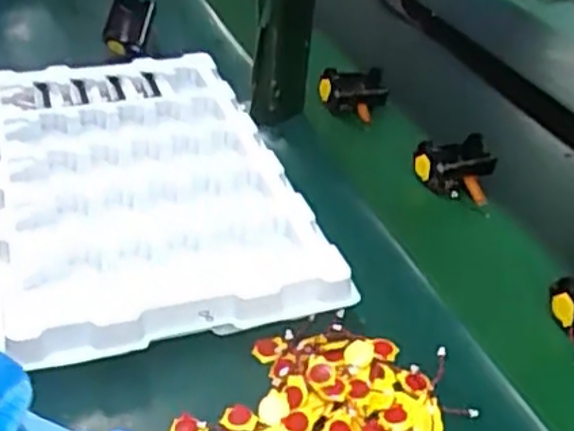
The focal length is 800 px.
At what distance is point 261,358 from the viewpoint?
0.57m

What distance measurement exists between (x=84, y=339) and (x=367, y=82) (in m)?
0.52

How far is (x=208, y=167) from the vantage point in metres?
0.76

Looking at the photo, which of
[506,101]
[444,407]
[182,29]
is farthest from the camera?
[182,29]

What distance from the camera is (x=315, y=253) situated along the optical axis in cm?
62.3

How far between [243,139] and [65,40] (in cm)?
60.8

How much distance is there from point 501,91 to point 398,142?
26.3 centimetres

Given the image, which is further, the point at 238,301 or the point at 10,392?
the point at 238,301

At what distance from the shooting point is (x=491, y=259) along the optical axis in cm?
75.4

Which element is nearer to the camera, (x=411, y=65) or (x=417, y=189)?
(x=417, y=189)

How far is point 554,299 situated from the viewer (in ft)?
2.05

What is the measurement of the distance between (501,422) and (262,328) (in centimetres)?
17.9

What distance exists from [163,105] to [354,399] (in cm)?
43.5

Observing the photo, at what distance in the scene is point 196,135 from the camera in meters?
0.81

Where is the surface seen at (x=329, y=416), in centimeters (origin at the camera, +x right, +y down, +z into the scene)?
(2.7, 13.0, 51.7)

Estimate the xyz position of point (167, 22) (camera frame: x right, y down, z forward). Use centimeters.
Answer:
(-18.7, -30.2, 125.4)

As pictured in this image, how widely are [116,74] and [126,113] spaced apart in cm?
7.6

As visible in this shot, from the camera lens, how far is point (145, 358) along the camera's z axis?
0.57 metres

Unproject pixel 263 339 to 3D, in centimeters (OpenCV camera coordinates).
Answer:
(-1.7, 9.1, 58.5)

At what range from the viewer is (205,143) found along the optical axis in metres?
0.79

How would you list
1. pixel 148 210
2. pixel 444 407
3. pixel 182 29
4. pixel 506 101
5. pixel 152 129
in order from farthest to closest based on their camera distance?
pixel 182 29, pixel 506 101, pixel 152 129, pixel 148 210, pixel 444 407

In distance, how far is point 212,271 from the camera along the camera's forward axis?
63.1 centimetres

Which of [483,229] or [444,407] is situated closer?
[444,407]
